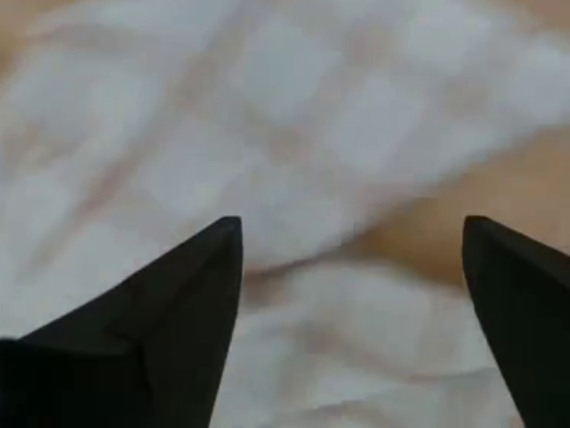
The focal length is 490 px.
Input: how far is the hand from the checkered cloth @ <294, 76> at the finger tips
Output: 16.0 cm
